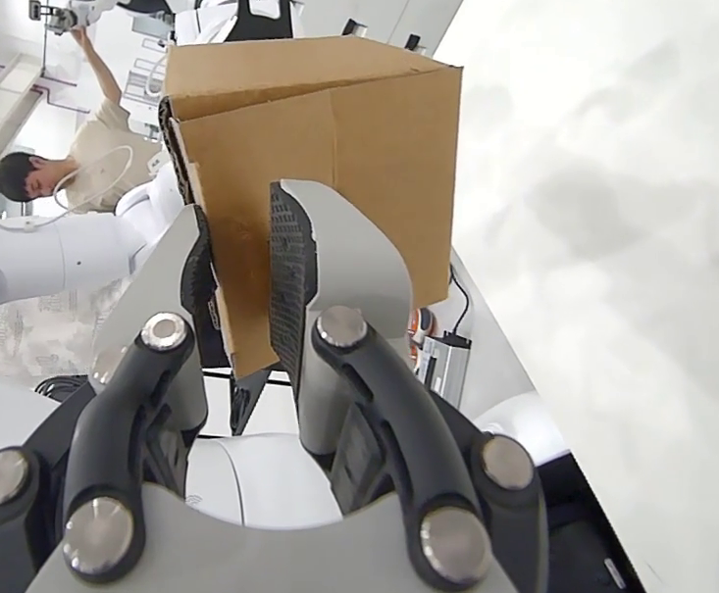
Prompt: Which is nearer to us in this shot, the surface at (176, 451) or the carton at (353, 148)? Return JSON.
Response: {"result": "surface at (176, 451)"}

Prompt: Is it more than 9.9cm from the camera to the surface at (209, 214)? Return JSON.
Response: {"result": true}

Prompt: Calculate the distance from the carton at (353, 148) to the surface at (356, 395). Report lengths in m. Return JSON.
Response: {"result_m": 0.086}

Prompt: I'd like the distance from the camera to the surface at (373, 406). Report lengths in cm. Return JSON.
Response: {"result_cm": 8.0}

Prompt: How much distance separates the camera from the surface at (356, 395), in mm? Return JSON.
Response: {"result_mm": 84}

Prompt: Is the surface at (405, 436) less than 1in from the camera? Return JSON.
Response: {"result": false}

